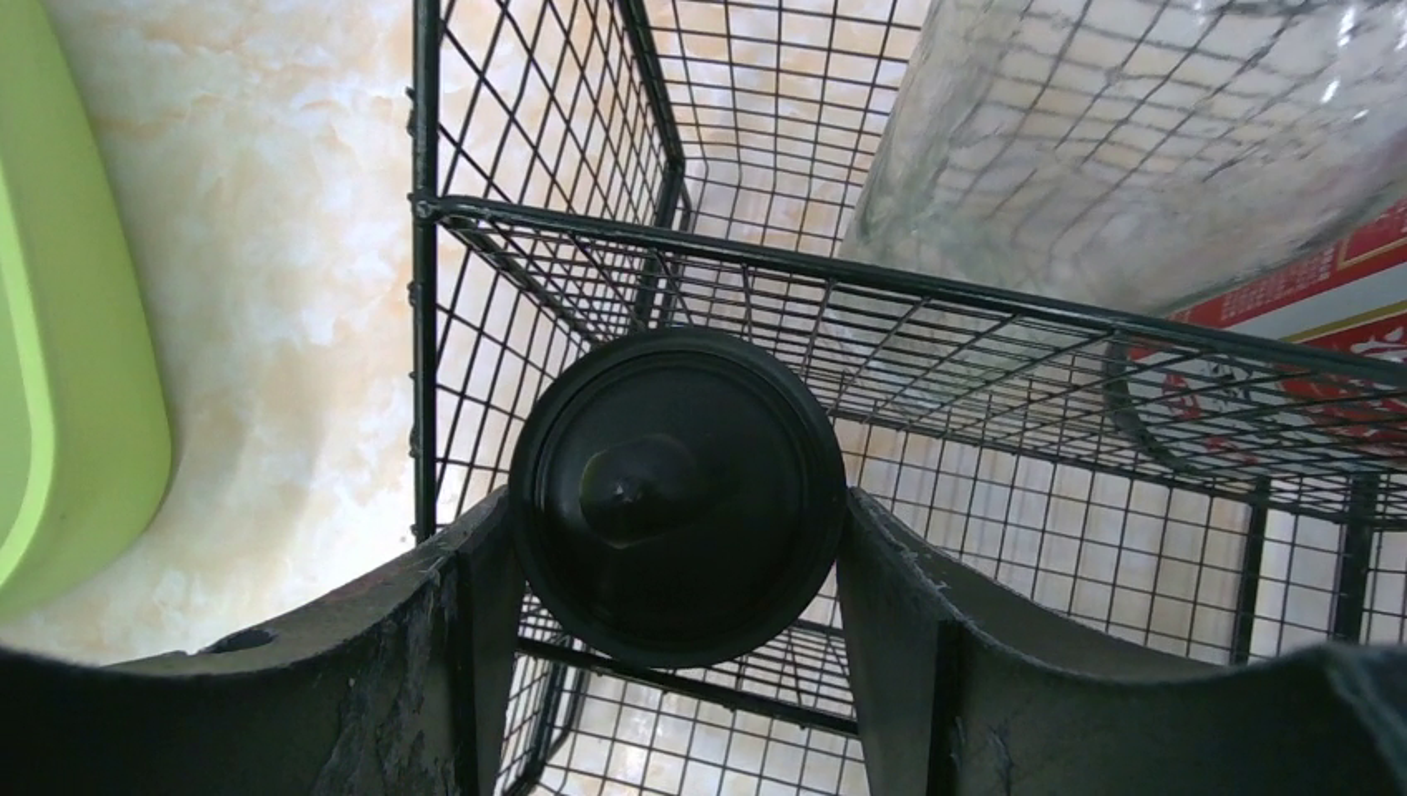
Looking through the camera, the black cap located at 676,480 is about 0.118 metres away.
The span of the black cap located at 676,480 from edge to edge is 0.058 metres.
